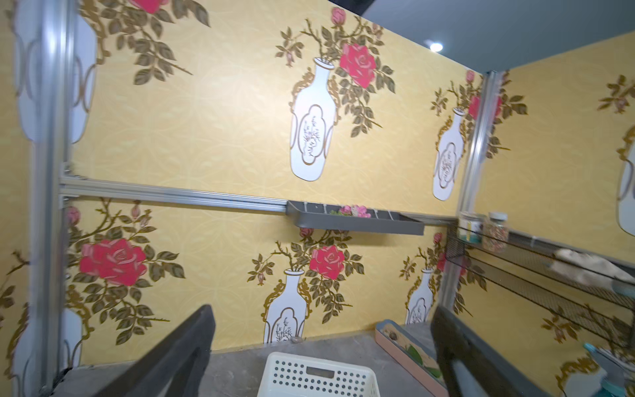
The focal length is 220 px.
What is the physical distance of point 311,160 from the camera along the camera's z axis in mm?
664

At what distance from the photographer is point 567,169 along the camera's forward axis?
25.46 inches

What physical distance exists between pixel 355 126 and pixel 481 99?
57.9 centimetres

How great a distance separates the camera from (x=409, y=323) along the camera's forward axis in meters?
0.895

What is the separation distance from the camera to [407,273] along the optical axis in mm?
861

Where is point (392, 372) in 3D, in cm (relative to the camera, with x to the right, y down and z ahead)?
(21.0, 48.1, 63.1)

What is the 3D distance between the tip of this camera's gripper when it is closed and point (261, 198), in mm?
539

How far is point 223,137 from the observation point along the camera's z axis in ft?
1.861

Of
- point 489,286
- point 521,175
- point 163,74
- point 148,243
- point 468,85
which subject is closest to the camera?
point 163,74

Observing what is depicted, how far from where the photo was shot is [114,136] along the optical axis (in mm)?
490

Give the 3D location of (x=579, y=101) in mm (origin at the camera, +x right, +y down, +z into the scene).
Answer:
(756, -248, 640)

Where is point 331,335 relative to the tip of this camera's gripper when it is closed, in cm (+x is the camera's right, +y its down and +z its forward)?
(4.2, 40.0, 64.7)

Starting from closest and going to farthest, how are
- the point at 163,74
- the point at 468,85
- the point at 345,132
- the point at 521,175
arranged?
the point at 163,74
the point at 345,132
the point at 521,175
the point at 468,85

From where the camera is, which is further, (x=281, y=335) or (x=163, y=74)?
(x=281, y=335)

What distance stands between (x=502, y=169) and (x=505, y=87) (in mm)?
297

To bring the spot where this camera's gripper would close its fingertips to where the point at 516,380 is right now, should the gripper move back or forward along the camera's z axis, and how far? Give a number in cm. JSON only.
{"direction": "back", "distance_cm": 3.6}

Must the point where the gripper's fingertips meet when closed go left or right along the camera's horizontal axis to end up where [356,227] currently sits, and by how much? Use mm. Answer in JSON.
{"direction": "right", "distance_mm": 93}

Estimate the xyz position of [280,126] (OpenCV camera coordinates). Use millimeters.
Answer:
(-108, -172, 616)

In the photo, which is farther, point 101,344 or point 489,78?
point 489,78

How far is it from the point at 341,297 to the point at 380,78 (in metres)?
0.697

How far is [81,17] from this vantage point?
44.5 cm

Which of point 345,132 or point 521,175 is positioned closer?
point 345,132

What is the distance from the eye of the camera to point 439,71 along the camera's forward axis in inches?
31.32

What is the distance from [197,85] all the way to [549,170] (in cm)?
103.0

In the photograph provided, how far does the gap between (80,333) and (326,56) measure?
0.899 meters

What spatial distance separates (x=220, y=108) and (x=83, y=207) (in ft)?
1.199

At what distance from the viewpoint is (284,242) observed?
2.193 feet
